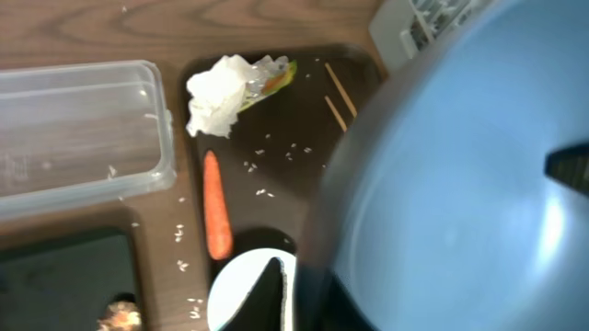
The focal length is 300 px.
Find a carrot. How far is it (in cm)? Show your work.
Location: (219, 238)
Endpoints: (210, 151), (221, 258)
Apparent span = √((221 - 210)² + (258 - 151)²) = 108 px
Real span ≈ 13.5 cm
Depth = focal length × real span / apparent span = 300 × 13.5 / 108 = 37.5 cm
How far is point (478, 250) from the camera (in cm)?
16.1
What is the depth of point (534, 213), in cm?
16.7
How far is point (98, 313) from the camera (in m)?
0.329
